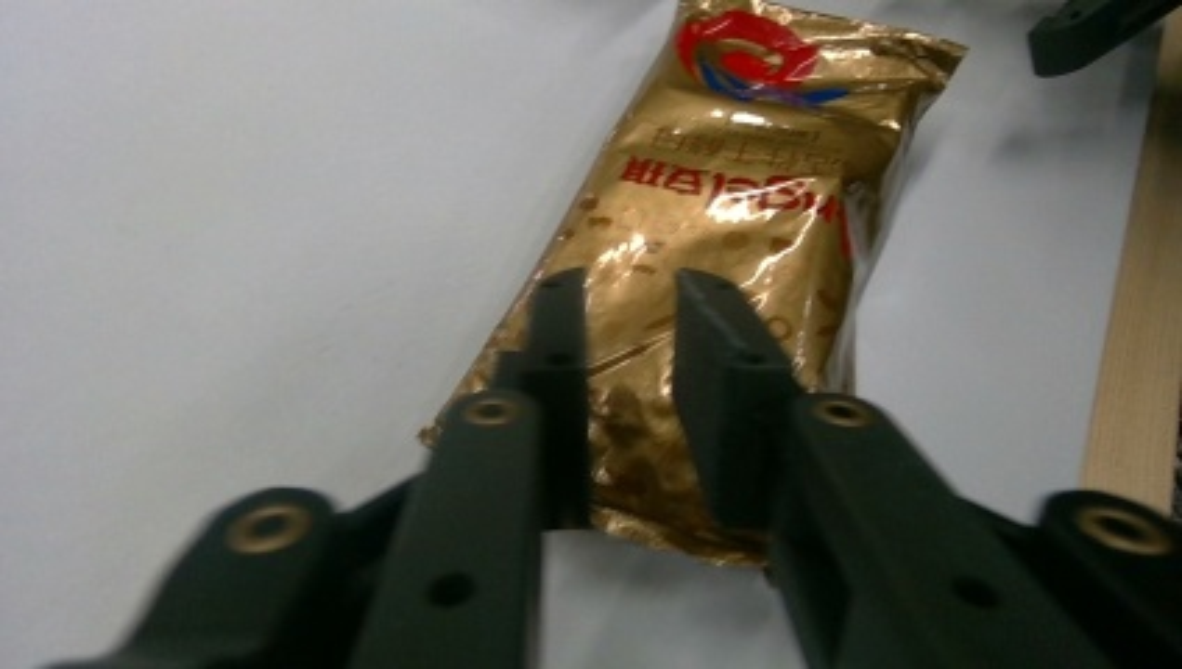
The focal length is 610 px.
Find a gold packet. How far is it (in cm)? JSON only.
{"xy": [745, 177], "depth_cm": 15.2}
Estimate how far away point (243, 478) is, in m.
0.142
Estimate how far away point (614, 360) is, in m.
0.134
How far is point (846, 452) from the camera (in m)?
0.068
